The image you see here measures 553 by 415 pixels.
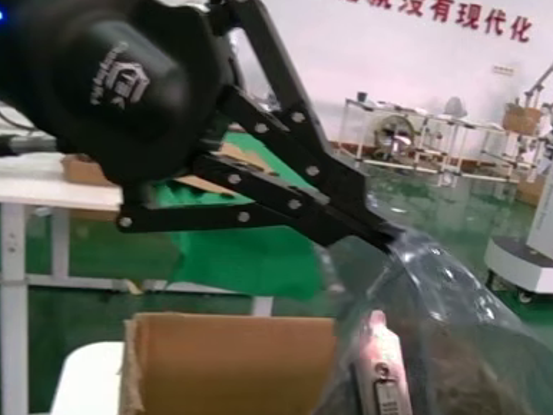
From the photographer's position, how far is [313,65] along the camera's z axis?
6155 mm

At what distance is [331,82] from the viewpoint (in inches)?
244.54

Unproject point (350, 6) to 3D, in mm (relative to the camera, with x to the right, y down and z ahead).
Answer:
(793, -2131, 6062)

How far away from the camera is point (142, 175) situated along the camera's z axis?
24.6cm

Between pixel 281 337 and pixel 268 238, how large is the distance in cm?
86.8

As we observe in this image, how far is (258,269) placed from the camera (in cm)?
141.2

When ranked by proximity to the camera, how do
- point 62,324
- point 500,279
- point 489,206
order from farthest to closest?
point 489,206
point 500,279
point 62,324

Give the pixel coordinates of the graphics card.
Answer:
(387, 395)

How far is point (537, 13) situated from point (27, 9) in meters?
7.04

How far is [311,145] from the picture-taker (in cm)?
23.4

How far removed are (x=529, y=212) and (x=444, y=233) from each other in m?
1.55

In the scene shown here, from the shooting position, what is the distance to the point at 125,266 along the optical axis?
279.5cm

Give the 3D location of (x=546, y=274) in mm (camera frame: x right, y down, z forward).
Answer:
(1409, 345, 2781)

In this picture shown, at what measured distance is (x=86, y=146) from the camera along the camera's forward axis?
0.25 meters

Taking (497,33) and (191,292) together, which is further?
(497,33)

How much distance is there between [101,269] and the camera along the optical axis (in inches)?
107.39

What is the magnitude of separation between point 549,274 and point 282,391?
2.66 m

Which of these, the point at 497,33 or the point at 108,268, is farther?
the point at 497,33
